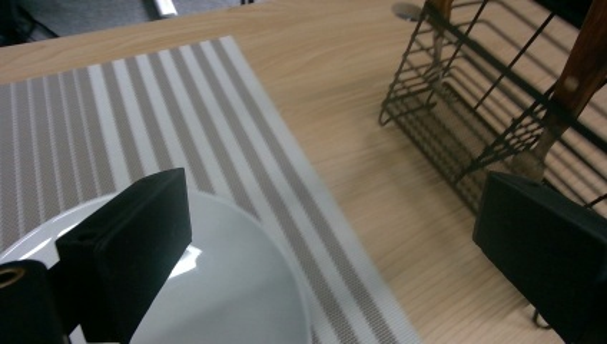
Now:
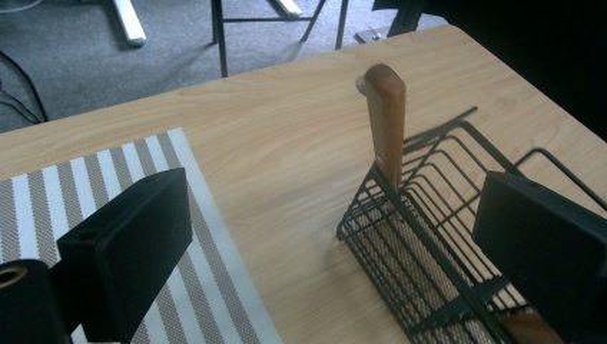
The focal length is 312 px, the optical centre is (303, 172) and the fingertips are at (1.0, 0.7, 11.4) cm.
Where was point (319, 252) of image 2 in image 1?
[363, 134]
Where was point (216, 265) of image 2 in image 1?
[269, 138]
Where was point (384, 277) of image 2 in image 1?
[434, 151]
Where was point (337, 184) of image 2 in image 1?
[376, 84]
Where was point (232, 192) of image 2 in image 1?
[281, 85]
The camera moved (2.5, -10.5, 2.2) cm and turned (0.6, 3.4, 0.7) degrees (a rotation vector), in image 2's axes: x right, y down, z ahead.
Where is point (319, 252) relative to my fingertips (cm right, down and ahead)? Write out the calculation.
Match in image 1: (363, 134)
Lens distortion: small
Without the rotation = (363, 134) rotated by (-0.6, -3.4, -0.7) degrees = (343, 137)
Parallax in y = 137 - 252 = -115 px
Pixels from centre = 137 - 172 = -35 px
Depth = (focal length · move down - pixels from centre · move ahead) / parallax = (312 · (-10.5) - (-35) · 2.2) / (-115) = (-3276 - (-77)) / (-115) = -3199 / (-115) = 27.8 cm
Right of the camera = (x - centre x) · depth / focal length = (319 - 303) · 27.8 / 312 = 1.4 cm
Down from the camera = (y - centre y) · depth / focal length = (252 - 172) · 27.8 / 312 = 7.1 cm
From the fingertips = (right, down, depth) - fingertips = (1.4, 7.1, 27.8) - (1.0, 0.7, 11.4) = (0.4, 6.4, 16.4) cm
Between the fingers? no
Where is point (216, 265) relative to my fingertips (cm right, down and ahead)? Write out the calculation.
Match in image 1: (269, 138)
Lens distortion: small
Without the rotation = (269, 138) rotated by (-0.6, -3.4, -0.7) degrees = (250, 142)
Parallax in y = 142 - 265 = -123 px
Pixels from centre = 142 - 172 = -30 px
Depth = (focal length · move down - pixels from centre · move ahead) / parallax = (312 · (-10.5) - (-30) · 2.2) / (-123) = (-3276 - (-66)) / (-123) = -3210 / (-123) = 26.1 cm
Right of the camera = (x - centre x) · depth / focal length = (216 - 303) · 26.1 / 312 = -7.3 cm
Down from the camera = (y - centre y) · depth / focal length = (265 - 172) · 26.1 / 312 = 7.8 cm
From the fingertips = (right, down, depth) - fingertips = (-7.3, 7.8, 26.1) - (1.0, 0.7, 11.4) = (-8.3, 7.1, 14.7) cm
Between the fingers? no
